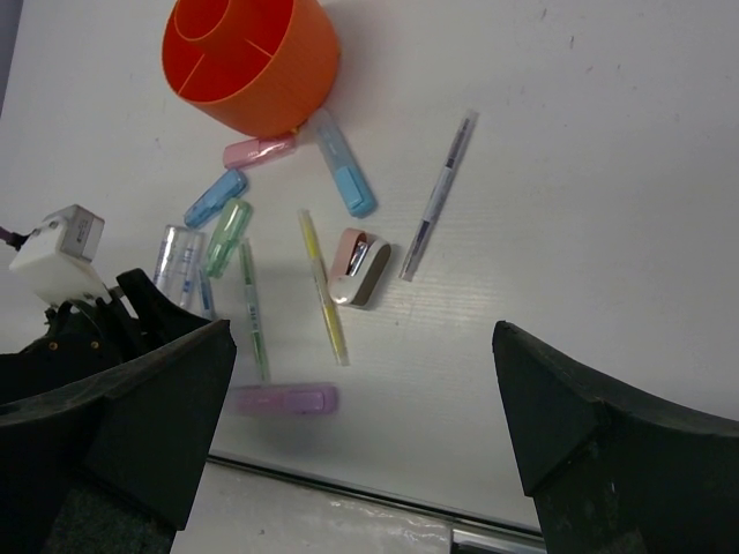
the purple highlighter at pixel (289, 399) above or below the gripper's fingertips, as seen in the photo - below
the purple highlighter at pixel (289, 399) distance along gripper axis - 9cm
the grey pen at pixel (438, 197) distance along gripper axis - 21cm
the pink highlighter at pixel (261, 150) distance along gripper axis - 31cm
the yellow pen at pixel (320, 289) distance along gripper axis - 17cm
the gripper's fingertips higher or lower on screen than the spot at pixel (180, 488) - higher
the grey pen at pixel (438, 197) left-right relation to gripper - right
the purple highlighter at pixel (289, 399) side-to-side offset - left by 8cm
